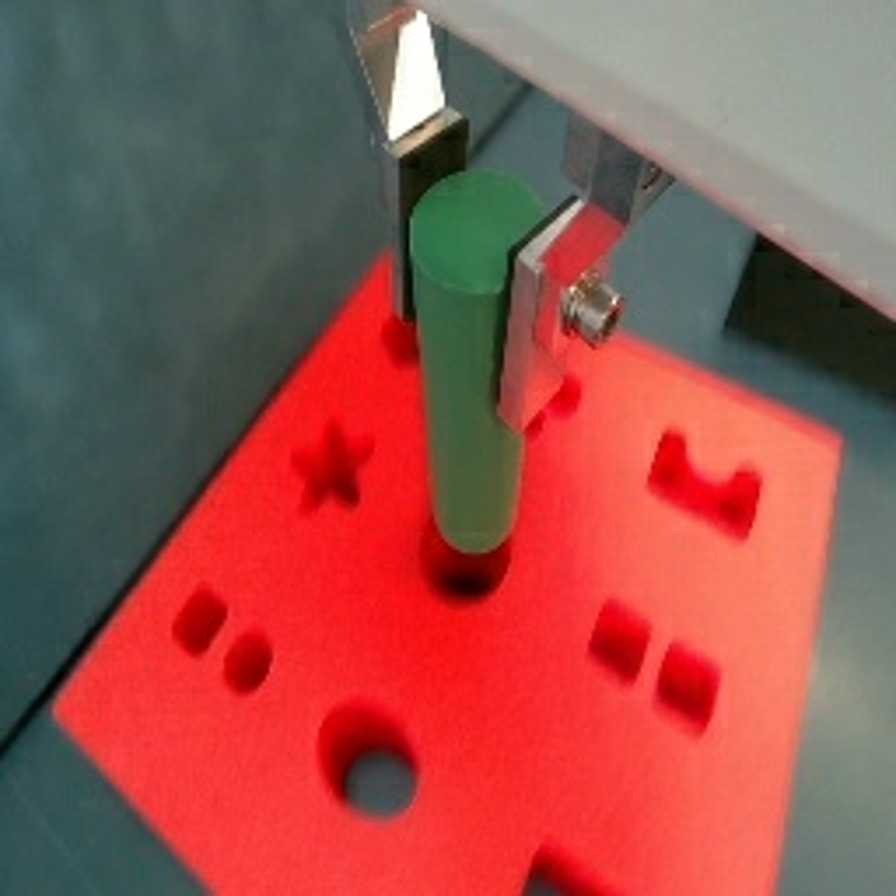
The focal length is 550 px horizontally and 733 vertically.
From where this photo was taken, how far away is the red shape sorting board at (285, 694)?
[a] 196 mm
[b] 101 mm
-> a
